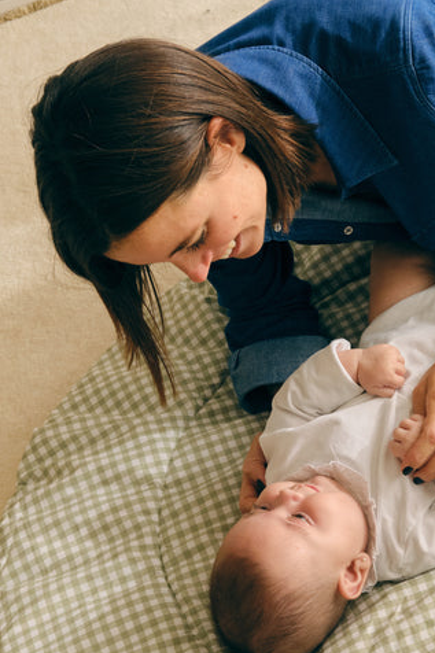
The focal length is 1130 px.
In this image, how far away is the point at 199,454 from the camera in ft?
5.17

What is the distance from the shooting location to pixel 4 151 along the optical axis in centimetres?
236

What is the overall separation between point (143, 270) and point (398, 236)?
1.24 feet

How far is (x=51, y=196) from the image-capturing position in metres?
1.18

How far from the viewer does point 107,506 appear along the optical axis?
1.56 m

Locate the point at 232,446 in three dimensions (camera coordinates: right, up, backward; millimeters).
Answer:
(21, -167, -1573)

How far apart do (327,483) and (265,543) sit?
13 cm

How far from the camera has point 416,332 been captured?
1436 millimetres

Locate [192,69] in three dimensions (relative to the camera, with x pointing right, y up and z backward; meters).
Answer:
(-0.02, 0.26, -1.17)

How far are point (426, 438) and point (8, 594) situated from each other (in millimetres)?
611

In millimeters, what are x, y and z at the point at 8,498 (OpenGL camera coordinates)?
(-320, -265, -1753)

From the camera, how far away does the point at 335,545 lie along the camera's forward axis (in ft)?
4.30

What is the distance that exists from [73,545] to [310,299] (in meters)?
0.50

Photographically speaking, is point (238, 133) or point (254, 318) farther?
point (254, 318)

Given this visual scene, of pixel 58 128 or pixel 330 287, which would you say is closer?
pixel 58 128

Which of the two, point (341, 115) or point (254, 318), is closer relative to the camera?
point (341, 115)

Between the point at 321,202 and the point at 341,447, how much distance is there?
308 millimetres

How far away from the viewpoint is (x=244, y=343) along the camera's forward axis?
1597mm

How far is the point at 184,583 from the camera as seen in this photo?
1.45m

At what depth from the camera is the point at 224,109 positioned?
46.4 inches

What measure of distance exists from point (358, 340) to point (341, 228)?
8.0 inches
